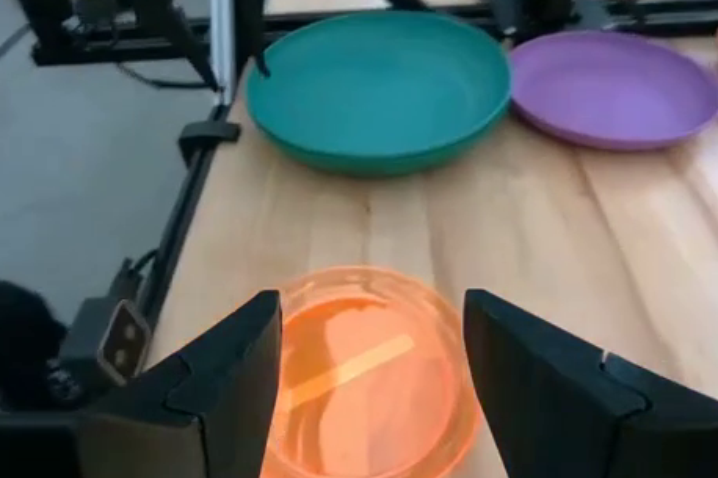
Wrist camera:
Query: Check whether the end effector's approach axis comes within 50mm of the teal plate at <383, 97>. Write 1 for yes and 0 for no.
Result: 1
Query: What forward distance along the tool axis separates the fingertips from the teal plate at <383, 97>, in mm?
Result: 439
Query: In the direction the gripper is pointing, how far off is the small translucent orange plate at <372, 431>, in mm?
Result: 138
Query: In the gripper's own coordinates, how far up or down is the small translucent orange plate at <372, 431> from its approach axis, in mm? Positive means down.
Result: 164
